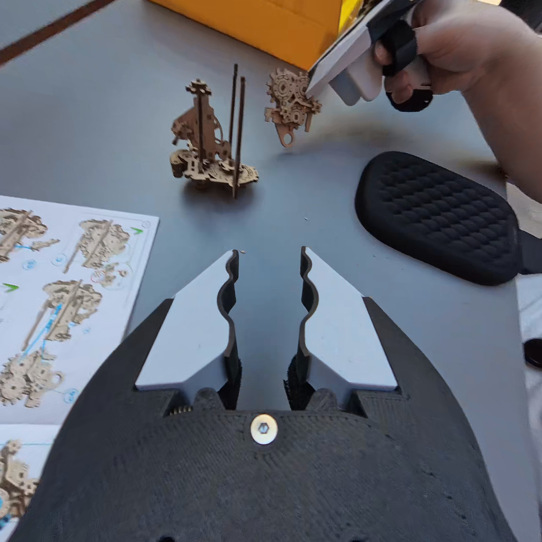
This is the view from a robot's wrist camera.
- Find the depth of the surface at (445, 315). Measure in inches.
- 8.4 inches
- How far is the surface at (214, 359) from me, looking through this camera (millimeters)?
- 69 millimeters
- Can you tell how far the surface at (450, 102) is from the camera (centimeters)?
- 35.8 centimeters
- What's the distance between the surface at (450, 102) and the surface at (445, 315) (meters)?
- 0.360 meters
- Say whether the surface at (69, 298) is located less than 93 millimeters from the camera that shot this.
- nope
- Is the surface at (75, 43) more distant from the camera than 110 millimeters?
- yep
